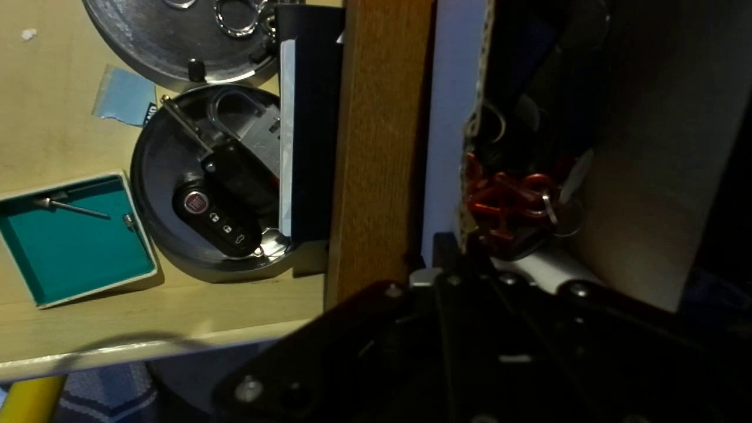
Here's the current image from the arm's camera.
Q: The car key seen at (207, 210) would end up on which side, left or right, if the picture were turned through 360°?
A: Left
Q: If one arm comes in from the left edge of the photo and another from the right, which arm is farther from the car key seen at (207, 210), right or left?
A: Right
